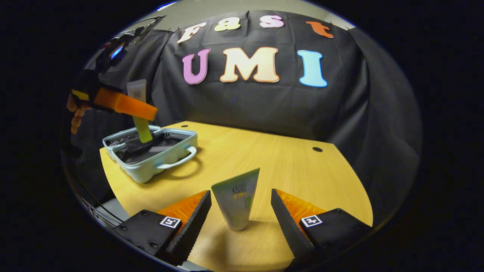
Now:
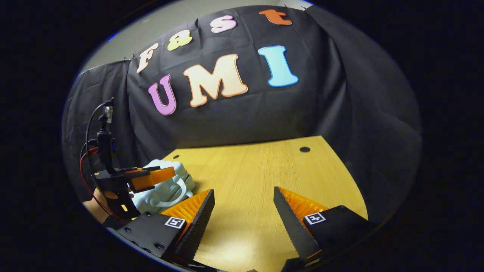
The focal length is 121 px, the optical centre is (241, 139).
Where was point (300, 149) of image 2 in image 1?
[313, 148]
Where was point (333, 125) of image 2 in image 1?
[347, 135]
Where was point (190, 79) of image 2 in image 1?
[227, 58]
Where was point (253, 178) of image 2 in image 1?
[261, 159]
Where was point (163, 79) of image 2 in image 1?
[202, 52]
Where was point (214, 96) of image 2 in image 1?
[245, 77]
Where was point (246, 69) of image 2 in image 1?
[282, 63]
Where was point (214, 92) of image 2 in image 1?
[246, 74]
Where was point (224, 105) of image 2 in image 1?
[252, 89]
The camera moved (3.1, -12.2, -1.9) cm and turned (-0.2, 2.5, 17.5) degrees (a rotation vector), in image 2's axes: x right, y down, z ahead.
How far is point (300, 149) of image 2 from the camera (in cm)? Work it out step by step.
Same point in image 1: (313, 148)
Lens distortion: too large to triangulate
Depth ≈ 59.8 cm
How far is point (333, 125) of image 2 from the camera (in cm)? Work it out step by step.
Same point in image 1: (347, 135)
Lens distortion: too large to triangulate
Depth ≈ 65.0 cm
